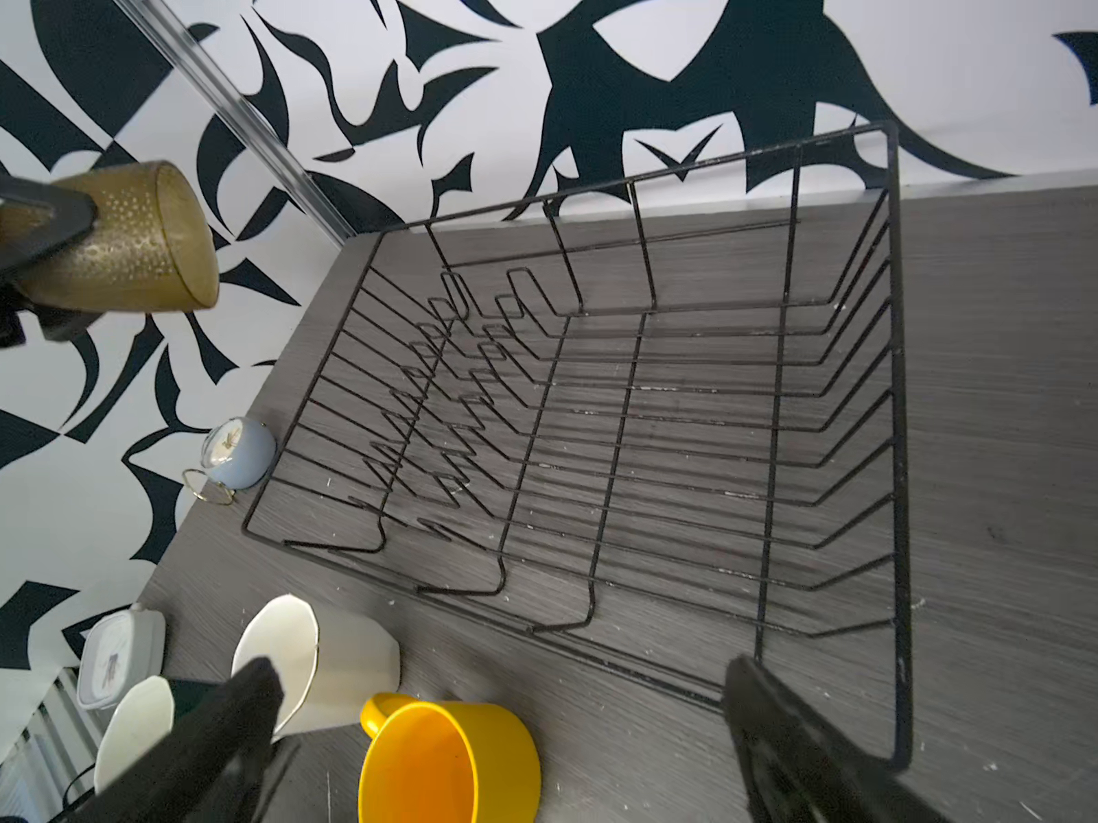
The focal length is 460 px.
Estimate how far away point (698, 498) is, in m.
0.350
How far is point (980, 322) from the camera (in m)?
0.322
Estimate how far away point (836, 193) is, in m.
0.441
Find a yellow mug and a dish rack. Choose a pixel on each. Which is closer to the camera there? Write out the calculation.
Yellow mug: at (453, 767), depth ~ 32.9 cm
Dish rack: at (595, 447), depth ~ 40.8 cm
Comparison: 32.9 < 40.8
Closer: yellow mug
